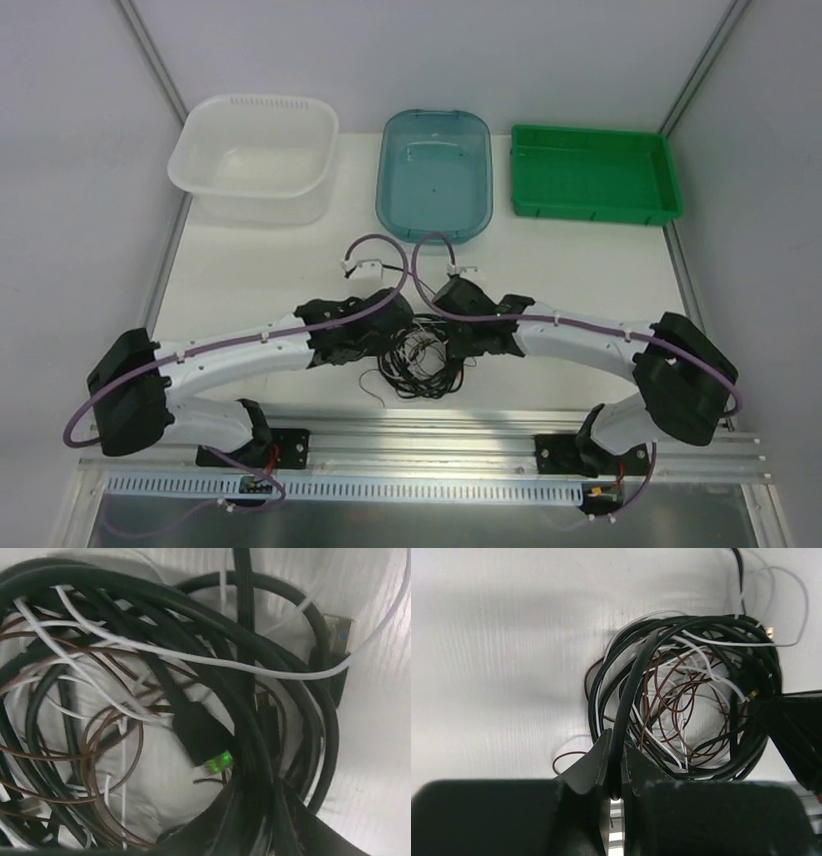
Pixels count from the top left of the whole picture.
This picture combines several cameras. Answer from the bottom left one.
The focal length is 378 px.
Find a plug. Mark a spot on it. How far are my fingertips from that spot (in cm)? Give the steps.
Where the fingertips would meet: at (256, 793), depth ≈ 14.9 cm
Plug: at (202, 739), depth ≈ 13.7 cm
Forward = object depth - fingertip depth = 13.7 - 14.9 = -1.2 cm
Right of the fingertips ≈ -1.9 cm
Down from the fingertips ≈ -2.1 cm
Distance = √(forward² + right² + down²) = √((-1.2)² + (-1.9)² + (-2.1)²) = 3.1 cm
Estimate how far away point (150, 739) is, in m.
0.18
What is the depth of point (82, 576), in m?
0.12
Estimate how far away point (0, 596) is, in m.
0.13
